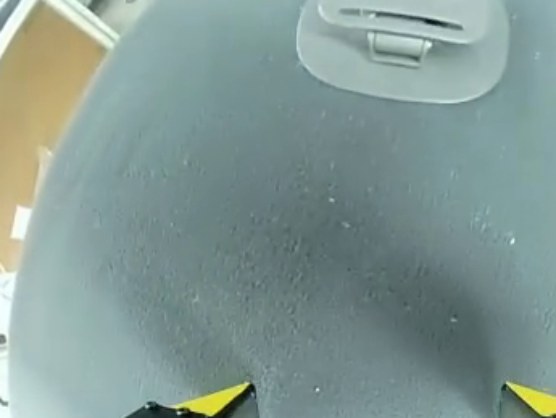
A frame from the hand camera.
As the crow flies, point (540, 401) to the metal phone stand at (398, 13) is 5.1 in.
Of point (200, 163) and point (286, 347), the camera is farther from point (200, 163).
The metal phone stand at (398, 13) lies at roughly 3.8 in from the camera.
Between point (199, 168) and point (390, 7), the one that comes first in depth is point (390, 7).
By my estimate, point (387, 184) is 4.4 in from the camera.
Point (540, 401) sits 2.4 in from the camera.
Point (153, 417) sits 2.9 in from the camera.
